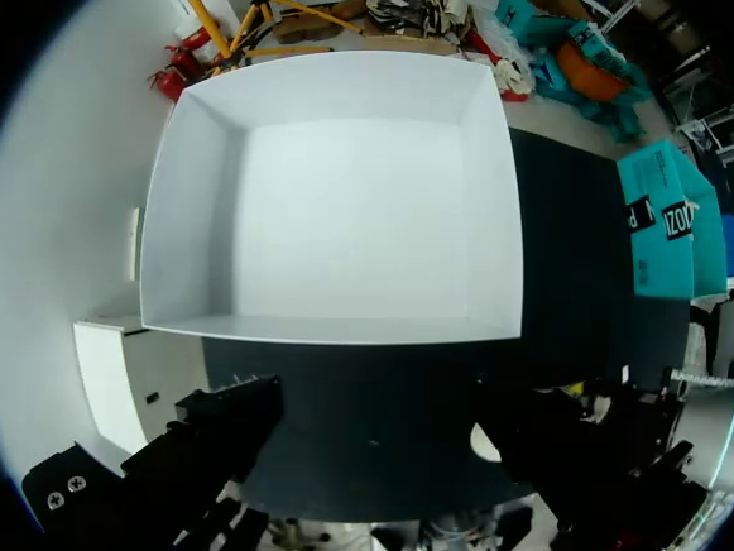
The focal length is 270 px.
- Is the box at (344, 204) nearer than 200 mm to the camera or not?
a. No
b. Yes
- a
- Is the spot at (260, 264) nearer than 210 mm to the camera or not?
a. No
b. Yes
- a
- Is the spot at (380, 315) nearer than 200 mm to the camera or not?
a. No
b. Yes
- a
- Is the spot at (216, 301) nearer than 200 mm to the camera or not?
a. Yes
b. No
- b
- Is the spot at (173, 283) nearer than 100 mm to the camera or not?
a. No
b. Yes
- a
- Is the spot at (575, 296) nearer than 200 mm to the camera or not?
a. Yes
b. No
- b
